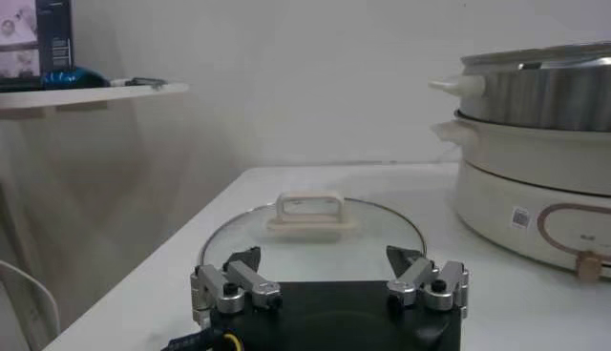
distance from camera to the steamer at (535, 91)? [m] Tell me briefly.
That's 0.292 meters.

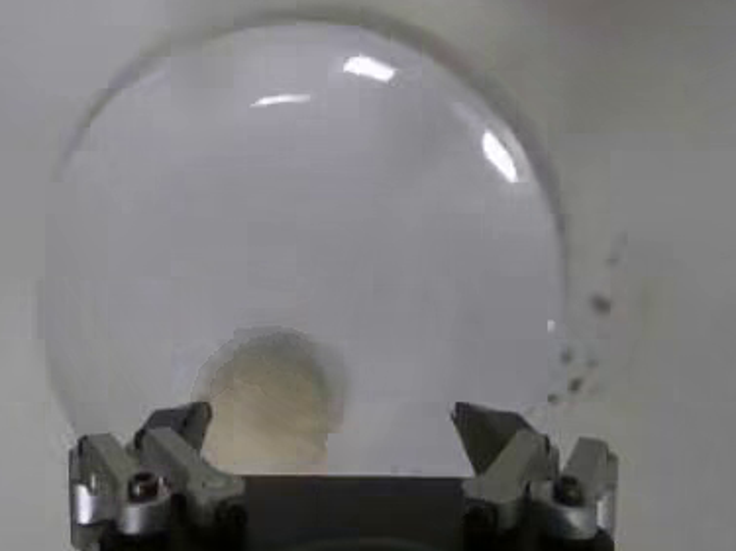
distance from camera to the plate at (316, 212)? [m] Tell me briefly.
That's 0.391 meters.

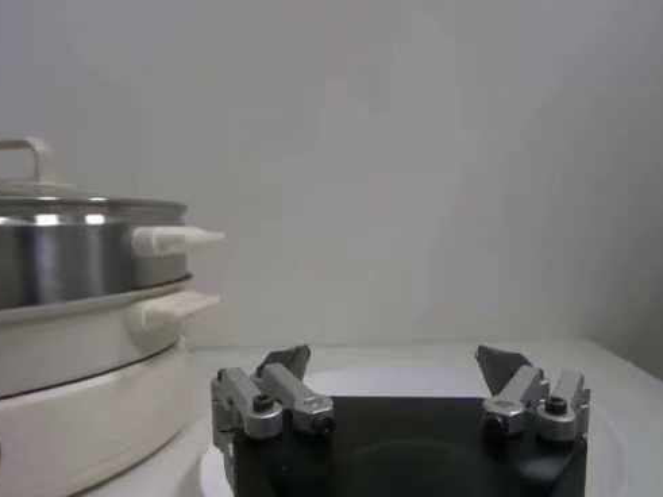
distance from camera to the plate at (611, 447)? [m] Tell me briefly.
That's 0.289 meters.

